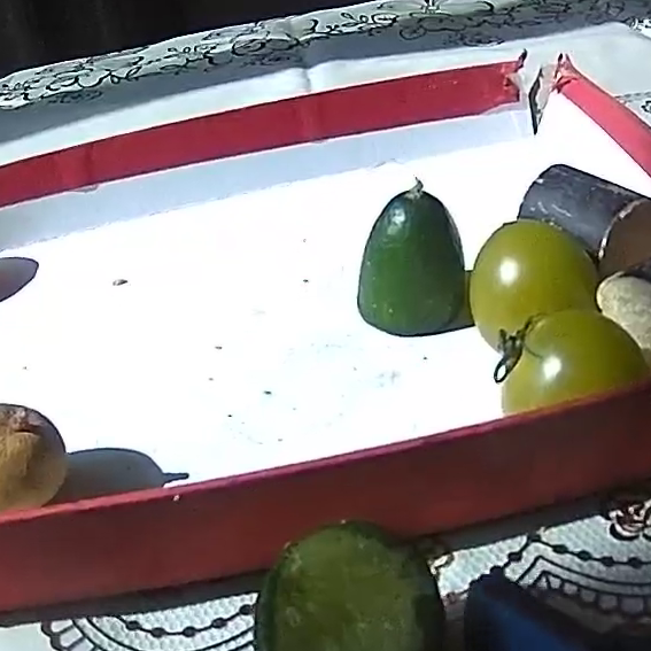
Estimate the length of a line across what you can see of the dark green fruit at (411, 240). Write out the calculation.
Real size ≈ 4.1 cm
Edge pixels: (411, 187), (411, 334)
Size in the image = 334 - 187 = 147 px
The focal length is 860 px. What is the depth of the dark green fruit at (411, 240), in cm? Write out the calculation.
Depth = focal length · real size / size in the image = 860 · 4.1 / 147 = 24.0 cm
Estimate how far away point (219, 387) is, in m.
0.239
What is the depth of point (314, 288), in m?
0.268
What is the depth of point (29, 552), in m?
0.167
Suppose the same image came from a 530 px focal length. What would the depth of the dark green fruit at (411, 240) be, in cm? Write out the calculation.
Depth = focal length · real size / size in the image = 530 · 4.1 / 147 = 14.8 cm
